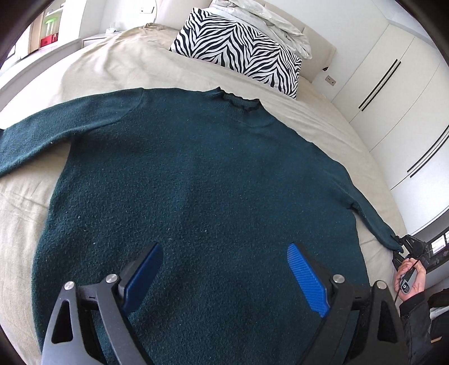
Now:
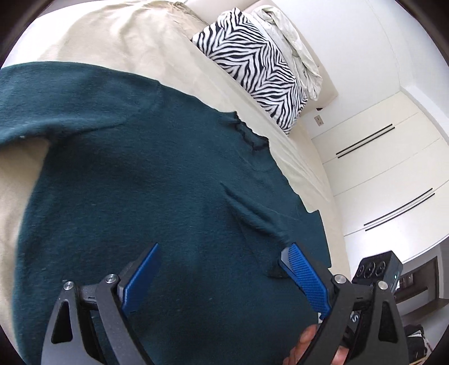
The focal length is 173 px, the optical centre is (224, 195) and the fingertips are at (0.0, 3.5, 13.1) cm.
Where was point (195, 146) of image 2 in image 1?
[183, 120]
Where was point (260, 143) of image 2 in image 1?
[253, 105]
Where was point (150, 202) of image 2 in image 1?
[145, 161]
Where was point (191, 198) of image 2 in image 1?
[183, 154]
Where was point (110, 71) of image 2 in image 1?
[103, 94]
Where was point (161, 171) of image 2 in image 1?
[153, 141]
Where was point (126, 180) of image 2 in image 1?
[125, 150]
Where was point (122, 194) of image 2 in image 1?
[123, 160]
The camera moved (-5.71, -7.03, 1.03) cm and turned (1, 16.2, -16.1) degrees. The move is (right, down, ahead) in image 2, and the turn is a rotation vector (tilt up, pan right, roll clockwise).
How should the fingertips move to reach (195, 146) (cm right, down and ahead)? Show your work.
Match in image 1: (183, 120)
Lens distortion: too large to triangulate
Estimated depth: about 20.5 cm
Right of the camera: about -3.6 cm
Down from the camera: about -6.0 cm
Offset = (right, down, depth) - fingertips = (-3.6, -6.0, 20.5) - (0.0, 3.5, 13.1) = (-3.6, -9.5, 7.4) cm
Would closing now pinch that exact spot? no
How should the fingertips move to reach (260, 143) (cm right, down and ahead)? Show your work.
Match in image 1: (253, 105)
Lens distortion: too large to triangulate
Estimated depth: about 33.5 cm
Right of the camera: about 7.3 cm
Down from the camera: about -10.6 cm
Offset = (right, down, depth) - fingertips = (7.3, -10.6, 33.5) - (0.0, 3.5, 13.1) = (7.3, -14.1, 20.4) cm
Would closing now pinch that exact spot? no
